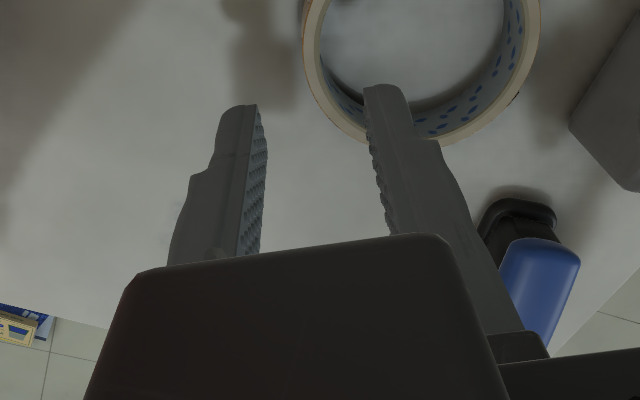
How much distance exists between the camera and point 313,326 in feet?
0.14

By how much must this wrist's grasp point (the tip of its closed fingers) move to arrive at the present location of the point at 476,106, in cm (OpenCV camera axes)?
(6.6, -1.4, 5.9)

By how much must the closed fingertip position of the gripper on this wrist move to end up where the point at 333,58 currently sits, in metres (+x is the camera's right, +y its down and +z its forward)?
(0.008, -0.035, 0.063)

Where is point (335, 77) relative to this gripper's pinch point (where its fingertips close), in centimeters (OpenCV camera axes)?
(0.9, -2.8, 6.8)

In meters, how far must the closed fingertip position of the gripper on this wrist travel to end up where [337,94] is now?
0.06

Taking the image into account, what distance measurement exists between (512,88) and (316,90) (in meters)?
0.08

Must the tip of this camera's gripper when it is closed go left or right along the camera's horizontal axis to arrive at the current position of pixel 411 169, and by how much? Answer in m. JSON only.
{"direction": "right", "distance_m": 0.022}

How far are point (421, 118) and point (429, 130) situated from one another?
0.040ft

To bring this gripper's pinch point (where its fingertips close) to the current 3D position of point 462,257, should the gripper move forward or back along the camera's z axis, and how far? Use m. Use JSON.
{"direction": "back", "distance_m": 0.073}

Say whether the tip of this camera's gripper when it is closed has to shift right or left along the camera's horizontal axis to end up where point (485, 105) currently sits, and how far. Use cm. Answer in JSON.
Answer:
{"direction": "right", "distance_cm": 6.9}

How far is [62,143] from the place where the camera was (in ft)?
0.81

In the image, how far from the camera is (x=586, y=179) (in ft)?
0.89

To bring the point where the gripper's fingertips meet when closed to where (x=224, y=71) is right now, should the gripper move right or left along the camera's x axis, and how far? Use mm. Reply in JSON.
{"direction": "left", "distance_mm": 38}

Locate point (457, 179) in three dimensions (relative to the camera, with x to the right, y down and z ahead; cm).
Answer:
(6.7, -1.0, 26.7)

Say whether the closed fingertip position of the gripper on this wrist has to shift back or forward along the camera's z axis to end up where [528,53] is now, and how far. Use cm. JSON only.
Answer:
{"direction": "forward", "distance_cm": 4.1}

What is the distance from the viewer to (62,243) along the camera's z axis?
0.917 ft

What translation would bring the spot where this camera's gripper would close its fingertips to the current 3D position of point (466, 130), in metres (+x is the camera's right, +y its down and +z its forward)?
(0.062, -0.004, 0.058)

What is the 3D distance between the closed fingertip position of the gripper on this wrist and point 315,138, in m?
0.08

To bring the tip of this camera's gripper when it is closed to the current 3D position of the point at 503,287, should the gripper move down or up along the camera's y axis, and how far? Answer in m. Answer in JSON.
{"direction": "down", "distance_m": 0.038}

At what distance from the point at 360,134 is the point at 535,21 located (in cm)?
7.7
